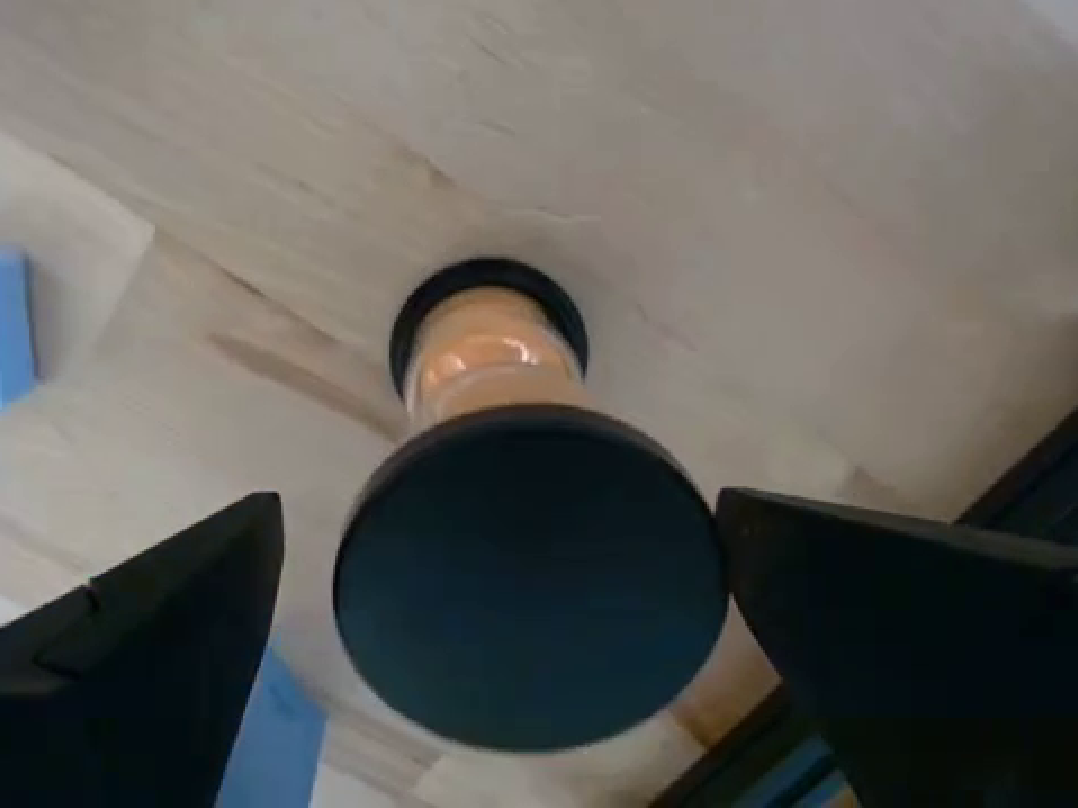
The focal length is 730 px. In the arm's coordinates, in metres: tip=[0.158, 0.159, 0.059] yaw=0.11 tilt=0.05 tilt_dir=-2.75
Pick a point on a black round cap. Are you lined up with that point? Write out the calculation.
Black round cap: pixel (491, 271)
Going straight down, the gripper lands at: (498, 366)
Error right in the picture ≈ -0.002 m
Error up in the picture ≈ 0.023 m
Picture right, in the arm's axes = (cos(yaw), sin(yaw)) = (cos(0.11), sin(0.11)) = (0.994, 0.110)
Picture up, in the arm's axes = (-sin(yaw), cos(yaw)) = (-0.110, 0.994)
Move = error right × picture right + error up × picture up = -0.002 × (0.994, 0.110) + 0.023 × (-0.110, 0.994) = (-0.005, 0.023) m
Goal = tip + move = (0.158, 0.159) + (-0.005, 0.023) = (0.153, 0.182) m
Length of the move = √((-0.005)² + 0.023²) = 0.024 m
Lined up (within 0.02 m)? 0.024 ≥ 0.02, so no
